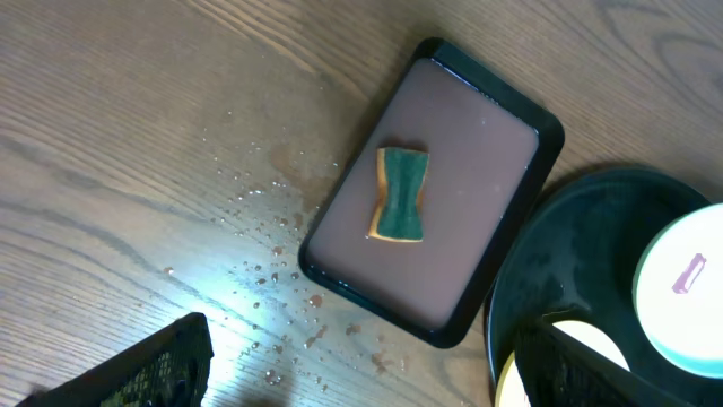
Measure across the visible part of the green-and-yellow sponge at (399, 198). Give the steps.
Real size ≈ 9.2 cm
Edges: (394, 241), (405, 149)
Size in the image = √((405 − 394)² + (241 − 149)²) = 93 px
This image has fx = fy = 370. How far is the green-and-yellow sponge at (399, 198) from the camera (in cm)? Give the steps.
Depth = focal length × real size ÷ size in the image = 370 × 9.2 ÷ 93 = 36.6 cm
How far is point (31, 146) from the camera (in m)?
0.334
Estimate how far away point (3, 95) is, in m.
0.332
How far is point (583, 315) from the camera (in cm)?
42.7
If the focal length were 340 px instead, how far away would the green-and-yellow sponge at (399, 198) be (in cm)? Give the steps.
Depth = focal length × real size ÷ size in the image = 340 × 9.2 ÷ 93 = 33.6 cm
